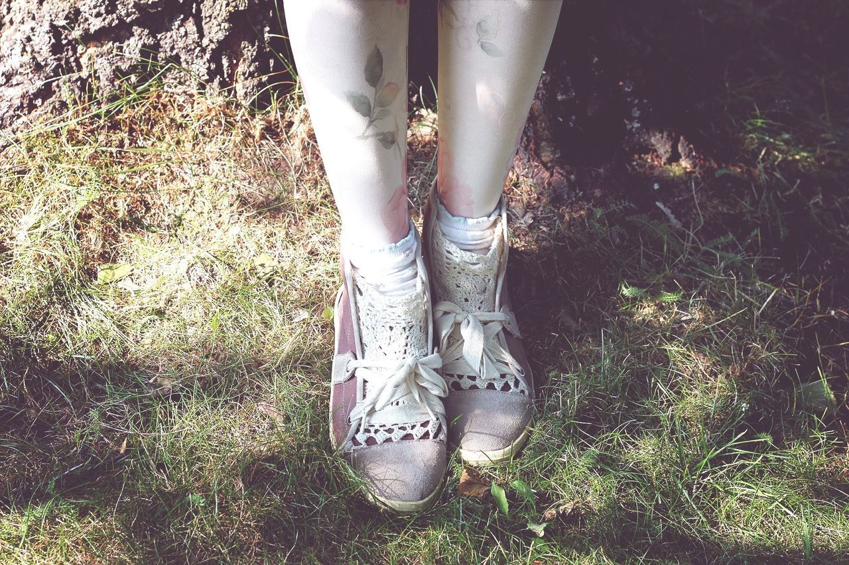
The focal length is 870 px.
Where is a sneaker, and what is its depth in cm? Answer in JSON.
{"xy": [478, 346], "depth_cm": 85.3}
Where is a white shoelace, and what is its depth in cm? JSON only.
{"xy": [400, 390], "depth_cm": 82.6}
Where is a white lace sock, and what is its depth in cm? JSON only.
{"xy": [387, 265], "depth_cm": 78.8}
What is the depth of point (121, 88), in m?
1.010
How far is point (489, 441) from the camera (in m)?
0.838
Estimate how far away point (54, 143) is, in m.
0.988
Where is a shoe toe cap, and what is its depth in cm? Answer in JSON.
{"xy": [402, 469], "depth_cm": 80.7}
